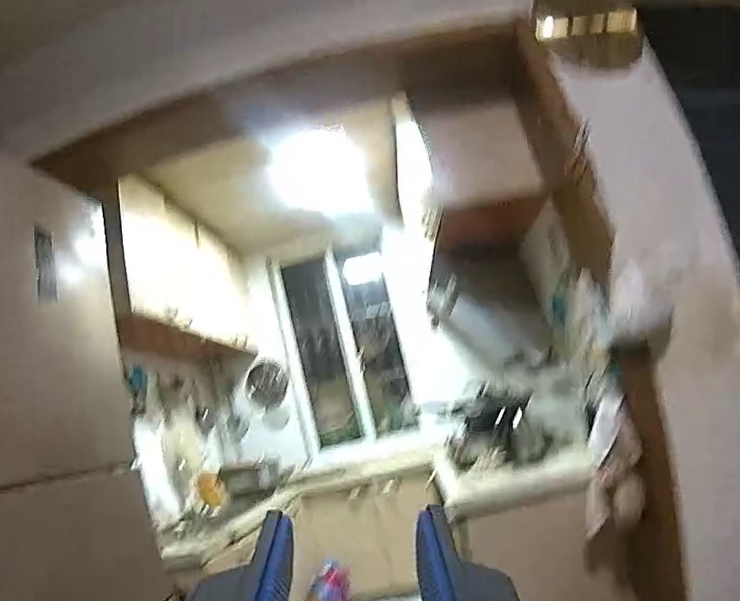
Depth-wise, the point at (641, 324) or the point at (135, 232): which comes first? point at (641, 324)
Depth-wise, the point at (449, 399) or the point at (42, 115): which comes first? point at (42, 115)
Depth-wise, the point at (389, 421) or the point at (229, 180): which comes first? point at (229, 180)
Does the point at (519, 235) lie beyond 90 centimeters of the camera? yes
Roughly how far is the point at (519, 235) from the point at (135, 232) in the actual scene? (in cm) 157
